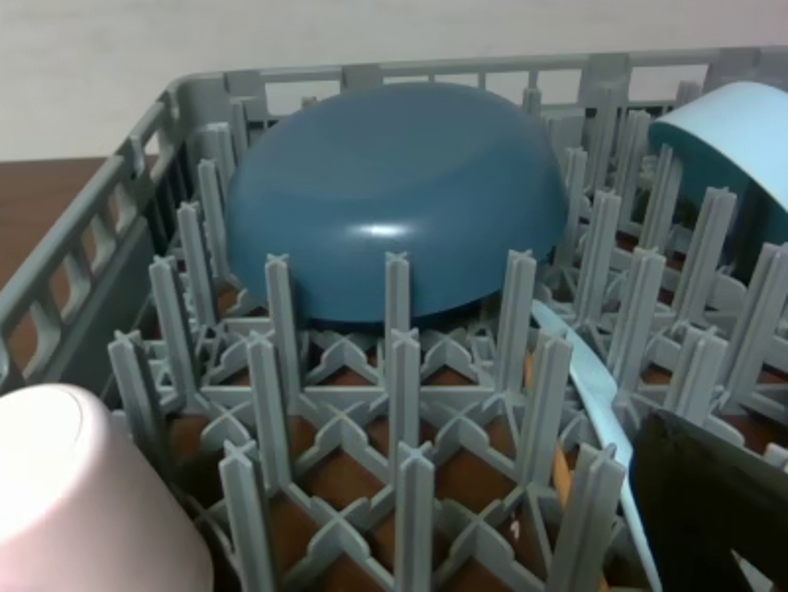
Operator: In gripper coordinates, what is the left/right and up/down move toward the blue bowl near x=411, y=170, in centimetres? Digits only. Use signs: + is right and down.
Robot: (5.0, 3.1)
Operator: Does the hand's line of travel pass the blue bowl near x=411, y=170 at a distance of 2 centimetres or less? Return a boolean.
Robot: False
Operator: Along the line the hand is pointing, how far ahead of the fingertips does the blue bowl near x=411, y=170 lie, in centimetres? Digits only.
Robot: 23.0
